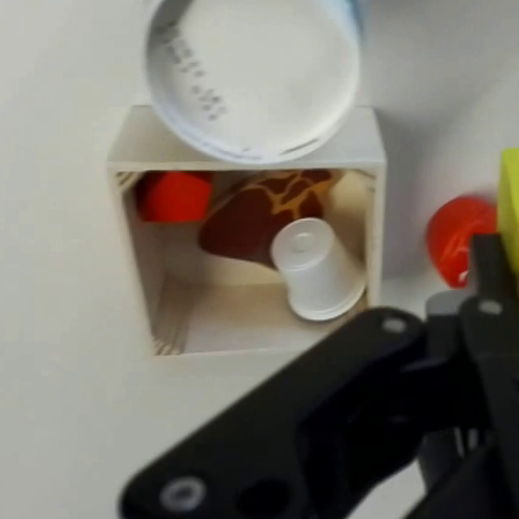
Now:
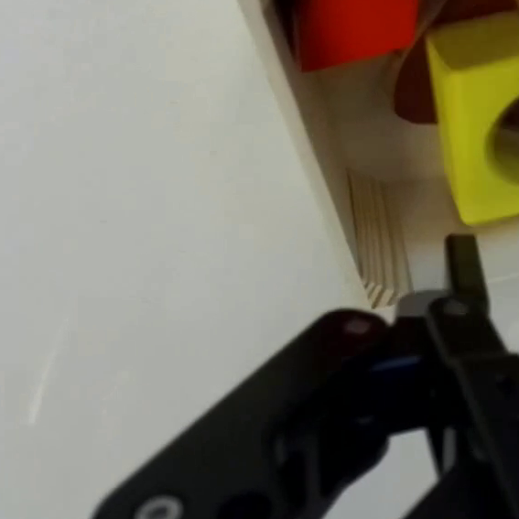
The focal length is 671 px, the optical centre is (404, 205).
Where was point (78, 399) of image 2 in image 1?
out of view
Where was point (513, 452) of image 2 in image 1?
on the gripper
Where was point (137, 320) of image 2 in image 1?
[7, 342]
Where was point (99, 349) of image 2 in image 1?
out of view
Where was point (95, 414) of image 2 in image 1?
out of view
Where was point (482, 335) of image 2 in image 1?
on the gripper
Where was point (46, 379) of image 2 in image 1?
out of view
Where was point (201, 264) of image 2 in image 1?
[61, 313]
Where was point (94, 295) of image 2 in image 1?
out of view
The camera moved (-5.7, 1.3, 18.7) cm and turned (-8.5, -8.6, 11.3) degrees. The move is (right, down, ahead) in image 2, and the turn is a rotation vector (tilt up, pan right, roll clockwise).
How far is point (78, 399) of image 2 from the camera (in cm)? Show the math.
In image 1: out of view, so can't triangulate
Estimated depth ~ 31.8 cm
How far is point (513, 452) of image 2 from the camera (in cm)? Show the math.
In image 1: it moves with the camera, so can't triangulate
Estimated depth ~ 8.2 cm
